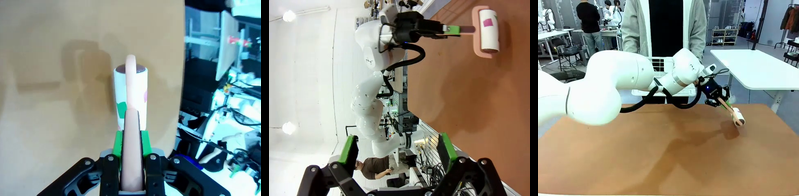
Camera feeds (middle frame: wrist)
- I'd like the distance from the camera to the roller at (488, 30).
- Around 0.27 m
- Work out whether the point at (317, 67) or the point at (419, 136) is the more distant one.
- The point at (317, 67)
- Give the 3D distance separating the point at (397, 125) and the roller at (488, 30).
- Around 2.25 m
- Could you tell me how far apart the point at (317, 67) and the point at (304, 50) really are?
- Around 0.65 m
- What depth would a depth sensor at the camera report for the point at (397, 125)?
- Around 2.43 m
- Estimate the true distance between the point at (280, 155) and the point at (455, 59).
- Around 4.59 m
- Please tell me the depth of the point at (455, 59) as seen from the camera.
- Around 0.56 m
